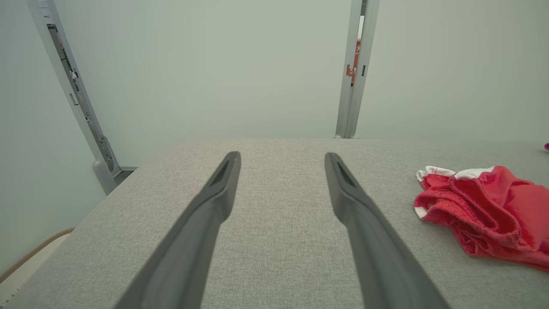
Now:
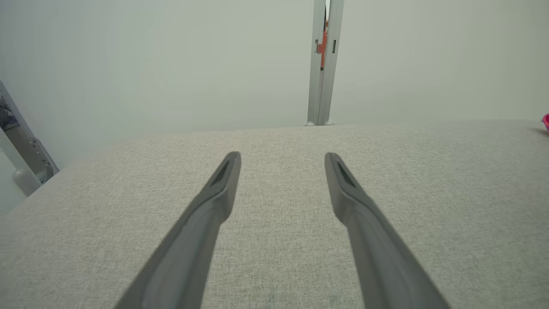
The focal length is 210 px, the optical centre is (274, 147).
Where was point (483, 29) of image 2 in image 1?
[504, 58]
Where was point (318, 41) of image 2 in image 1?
[349, 66]
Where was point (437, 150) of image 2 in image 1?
[450, 163]
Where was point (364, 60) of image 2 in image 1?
[390, 83]
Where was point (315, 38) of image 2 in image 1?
[347, 63]
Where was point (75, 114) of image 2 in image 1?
[139, 118]
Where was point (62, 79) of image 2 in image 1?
[133, 89]
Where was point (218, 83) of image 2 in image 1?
[260, 98]
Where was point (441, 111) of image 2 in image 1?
[464, 131]
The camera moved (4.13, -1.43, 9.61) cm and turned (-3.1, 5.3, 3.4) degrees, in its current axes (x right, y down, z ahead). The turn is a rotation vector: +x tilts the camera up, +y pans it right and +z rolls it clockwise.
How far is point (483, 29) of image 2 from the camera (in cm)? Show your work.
In image 1: (504, 58)
Lens distortion: too large to triangulate
Estimated depth ≈ 61.1 cm
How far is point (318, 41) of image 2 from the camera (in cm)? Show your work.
In image 1: (349, 66)
Lens distortion: small
Corrected for the turn = (349, 66) rotated by (3.1, -5.3, -3.4) degrees = (324, 51)
Disparity in y = 51 - 41 = 10 px
Pixels from centre = 51 - 147 = -96 px
Depth = (focal length · move down - pixels from centre · move ahead) / disparity = (210 · (-1.43) - (-96) · 9.61) / 10 = (-300.3 - (-922.56)) / 10 = 622.26 / 10 = 62.2 cm
